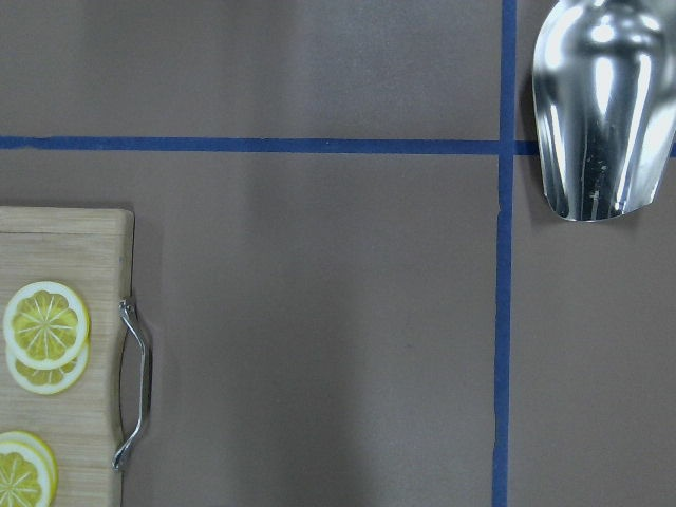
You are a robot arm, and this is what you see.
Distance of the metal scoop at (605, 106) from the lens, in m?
Roughly 0.310 m.
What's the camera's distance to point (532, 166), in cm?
Roughly 33.5 cm from the viewpoint.
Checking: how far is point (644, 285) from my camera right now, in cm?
About 32.8 cm.
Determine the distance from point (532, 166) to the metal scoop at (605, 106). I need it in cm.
It's about 5.6 cm.
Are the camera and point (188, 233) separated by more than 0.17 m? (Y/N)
Y
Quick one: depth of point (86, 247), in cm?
Close to 33.5 cm.
